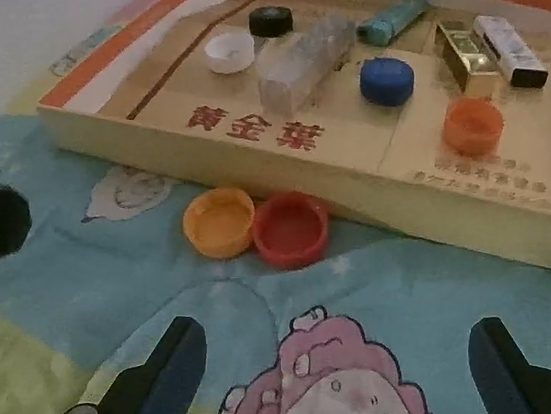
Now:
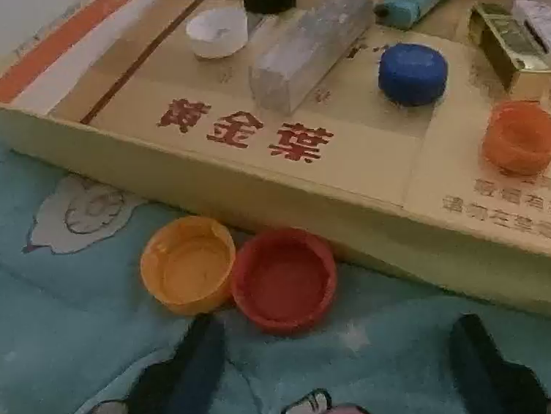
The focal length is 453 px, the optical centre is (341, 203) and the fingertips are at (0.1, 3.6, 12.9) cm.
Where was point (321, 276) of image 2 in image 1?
[317, 225]
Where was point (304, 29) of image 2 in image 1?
[300, 49]
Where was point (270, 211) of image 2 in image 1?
[279, 184]
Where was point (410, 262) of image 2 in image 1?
[384, 215]
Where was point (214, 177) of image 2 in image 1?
[235, 160]
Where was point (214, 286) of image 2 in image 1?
[239, 235]
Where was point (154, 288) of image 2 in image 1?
[193, 239]
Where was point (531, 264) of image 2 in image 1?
[477, 215]
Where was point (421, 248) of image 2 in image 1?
[392, 205]
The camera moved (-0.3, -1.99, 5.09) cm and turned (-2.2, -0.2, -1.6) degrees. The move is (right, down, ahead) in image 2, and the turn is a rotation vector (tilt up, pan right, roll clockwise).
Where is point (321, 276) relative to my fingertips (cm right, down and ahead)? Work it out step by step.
In image 1: (317, 225)
Lens distortion: small
With the camera's turn undone = (317, 225) rotated by (2.2, 0.2, 1.6) degrees = (318, 207)
Disparity in y = 207 − 276 = -69 px
Pixels from centre = 207 − 203 = 4 px
Depth = (focal length × move down − pixels from centre × move ahead) / disparity = (453 × (-1.99) − 4 × 5.09) / (-69) = (-901.47 − 20.36) / (-69) = -921.83 / (-69) = 13.4 cm
Right of the camera = (x − centre x) × depth / focal length = (321 − 341) × 13.4 / 453 = -0.6 cm
Down from the camera = (y − centre y) × depth / focal length = (276 − 203) × 13.4 / 453 = 2.2 cm
From the fingertips = (right, down, depth) − fingertips = (-0.6, 2.2, 13.4) − (0.1, 3.6, 12.9) = (-0.7, -1.4, 0.5) cm
Between the fingers? maybe
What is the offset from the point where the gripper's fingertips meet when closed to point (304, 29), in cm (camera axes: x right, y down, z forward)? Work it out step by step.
In image 1: (300, 49)
Lens distortion: small
With the camera's turn undone = (300, 49) rotated by (2.2, 0.2, 1.6) degrees = (306, 28)
Disparity in x = 306 − 304 = 2 px, too small to triangulate
Depth by eye ≈ 18.9 cm
Right of the camera ≈ -1.6 cm
Down from the camera ≈ -7.6 cm
From the fingertips = (right, down, depth) − fingertips = (-1.6, -7.6, 18.9) − (0.1, 3.6, 12.9) = (-1.7, -11.2, 6.0) cm
Between the fingers? no
